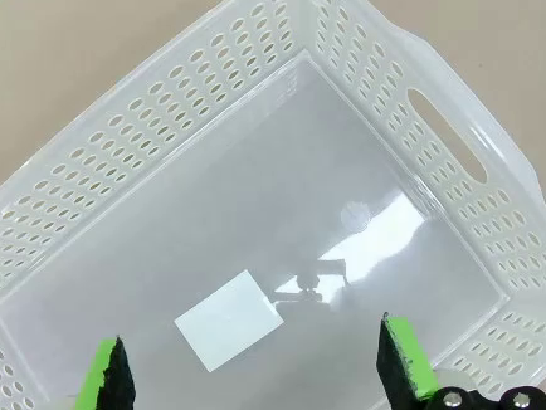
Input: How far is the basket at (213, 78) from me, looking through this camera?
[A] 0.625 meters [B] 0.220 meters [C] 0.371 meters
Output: B
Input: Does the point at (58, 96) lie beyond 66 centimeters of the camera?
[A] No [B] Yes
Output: A
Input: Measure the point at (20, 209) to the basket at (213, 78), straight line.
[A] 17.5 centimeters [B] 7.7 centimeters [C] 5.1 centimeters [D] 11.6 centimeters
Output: D
